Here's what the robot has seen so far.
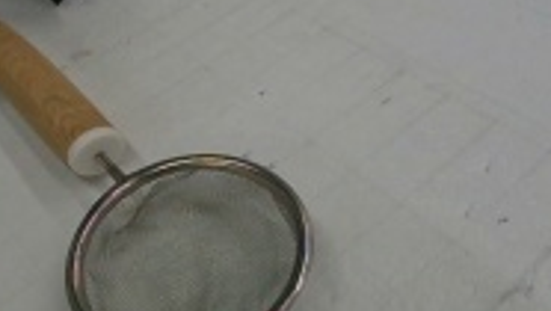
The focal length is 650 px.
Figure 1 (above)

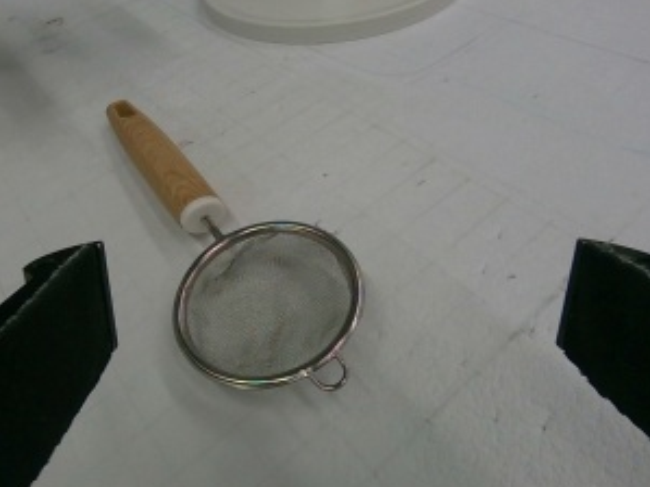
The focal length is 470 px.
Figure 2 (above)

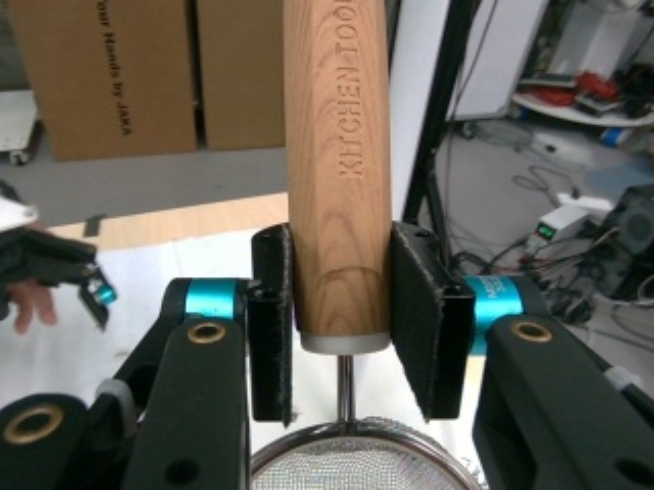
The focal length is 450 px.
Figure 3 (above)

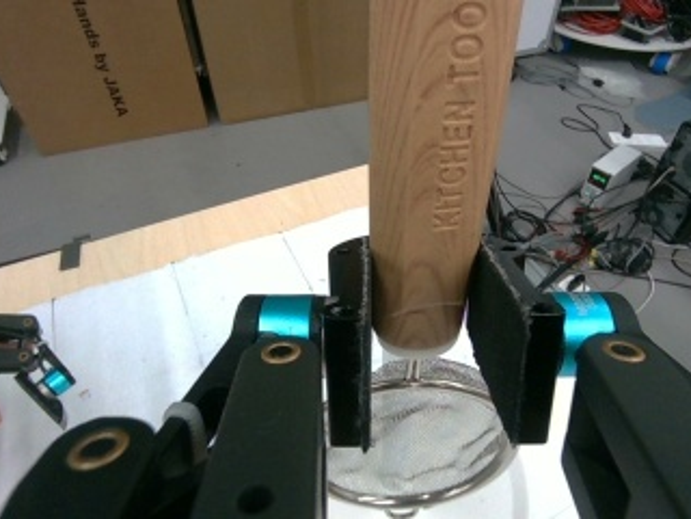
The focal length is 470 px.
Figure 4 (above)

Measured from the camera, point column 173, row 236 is 59.5 cm away.
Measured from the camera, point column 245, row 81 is 185.0 cm away.
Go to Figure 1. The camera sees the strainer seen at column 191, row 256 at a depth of 19.1 cm.
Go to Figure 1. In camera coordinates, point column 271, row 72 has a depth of 24.4 cm.
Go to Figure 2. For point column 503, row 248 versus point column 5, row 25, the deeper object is point column 5, row 25.
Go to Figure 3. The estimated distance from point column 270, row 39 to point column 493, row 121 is 143.8 cm.
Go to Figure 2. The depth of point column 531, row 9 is 30.9 cm.
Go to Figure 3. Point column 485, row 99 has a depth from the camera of 245.3 cm.
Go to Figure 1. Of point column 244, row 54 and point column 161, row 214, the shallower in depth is point column 161, row 214.
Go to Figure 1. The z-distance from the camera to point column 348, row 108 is 22.8 cm.
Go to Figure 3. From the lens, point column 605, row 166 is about 230.6 cm away.
